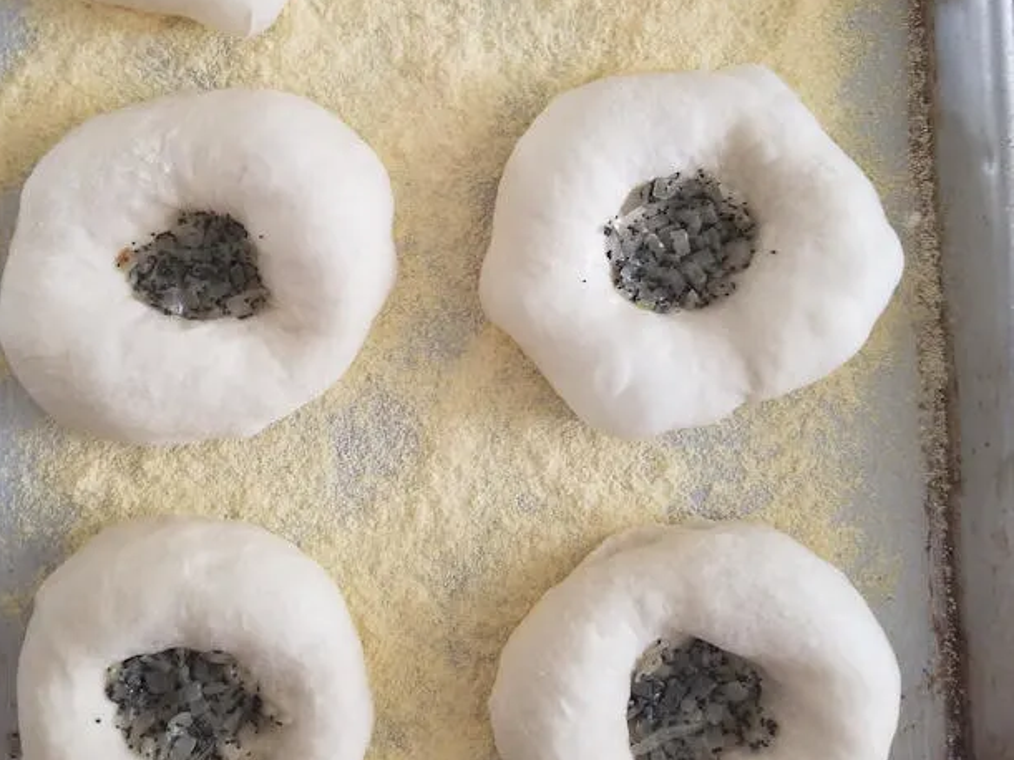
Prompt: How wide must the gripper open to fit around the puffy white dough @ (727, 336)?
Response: Best guess: 11.7 centimeters.

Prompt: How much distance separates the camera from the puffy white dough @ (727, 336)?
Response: Estimated at 60.5 centimeters.

